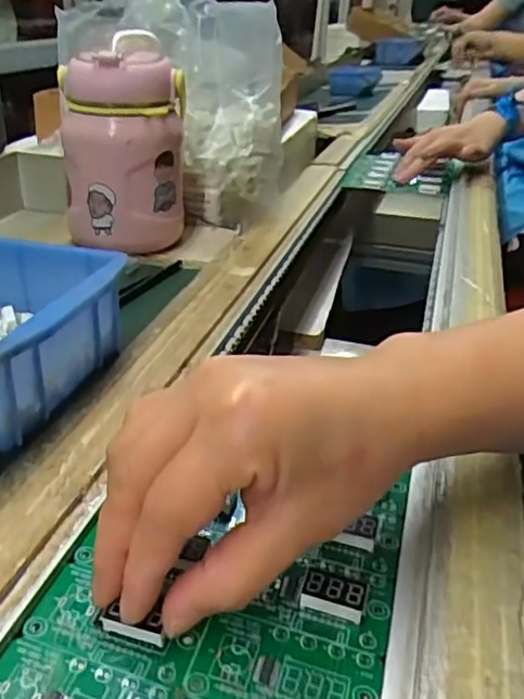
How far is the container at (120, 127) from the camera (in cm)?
53.2
